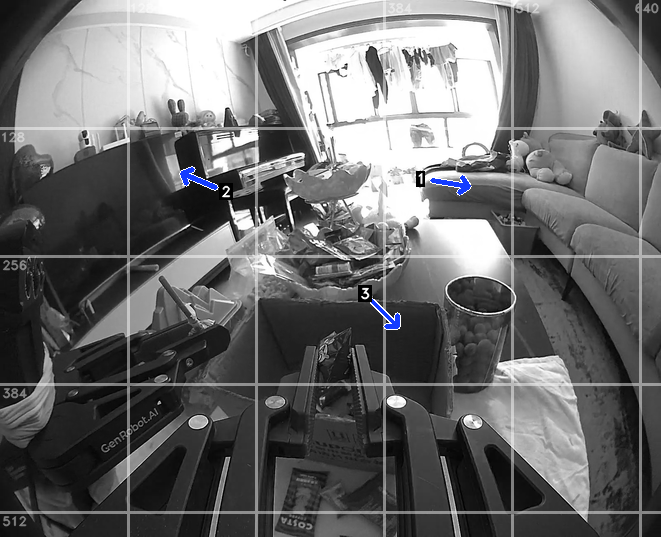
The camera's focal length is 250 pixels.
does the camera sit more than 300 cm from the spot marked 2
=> No.
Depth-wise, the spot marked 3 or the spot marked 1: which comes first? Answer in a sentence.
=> The spot marked 3 sits closer.
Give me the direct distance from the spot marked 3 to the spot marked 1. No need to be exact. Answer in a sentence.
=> I'd say 161 cm.
